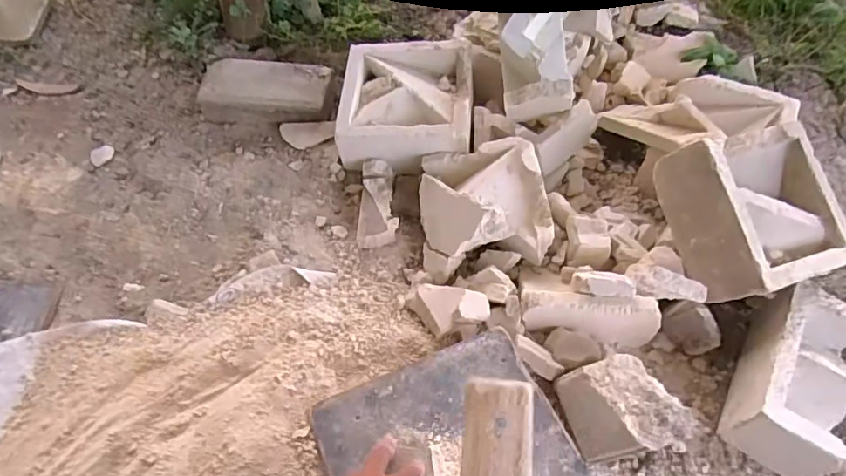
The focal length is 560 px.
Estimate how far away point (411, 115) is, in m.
0.841
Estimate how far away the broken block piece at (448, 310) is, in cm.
69.9
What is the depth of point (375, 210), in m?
0.809
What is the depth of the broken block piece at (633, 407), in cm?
65.0
